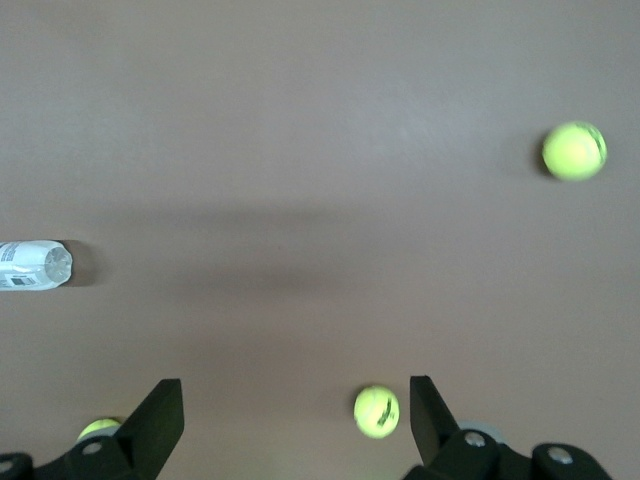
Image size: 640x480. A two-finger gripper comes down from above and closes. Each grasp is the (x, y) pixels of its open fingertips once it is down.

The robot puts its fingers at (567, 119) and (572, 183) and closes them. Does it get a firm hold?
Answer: Yes

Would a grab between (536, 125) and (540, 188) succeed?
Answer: No

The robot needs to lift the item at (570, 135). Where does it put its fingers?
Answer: [[567, 185], [573, 117]]

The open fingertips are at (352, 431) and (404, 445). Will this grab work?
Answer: No

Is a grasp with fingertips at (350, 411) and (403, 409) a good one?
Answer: Yes

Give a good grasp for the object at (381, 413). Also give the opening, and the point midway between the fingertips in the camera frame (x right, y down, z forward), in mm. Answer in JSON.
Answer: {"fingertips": [[348, 410], [404, 408]], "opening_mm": 85, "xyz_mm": [83, 255, 587]}

